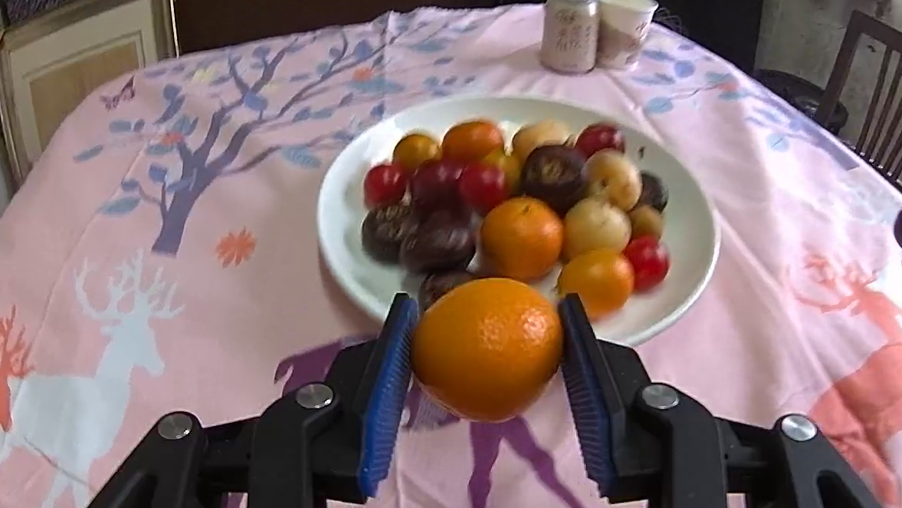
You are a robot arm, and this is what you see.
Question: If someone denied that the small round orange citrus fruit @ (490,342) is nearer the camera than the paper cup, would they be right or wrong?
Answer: wrong

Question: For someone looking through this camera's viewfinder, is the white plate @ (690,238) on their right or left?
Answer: right

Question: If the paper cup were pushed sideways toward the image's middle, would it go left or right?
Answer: left

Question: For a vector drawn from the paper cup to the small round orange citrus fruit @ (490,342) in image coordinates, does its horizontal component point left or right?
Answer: left

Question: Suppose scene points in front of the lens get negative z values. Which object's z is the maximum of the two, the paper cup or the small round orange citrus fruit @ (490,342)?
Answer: the small round orange citrus fruit

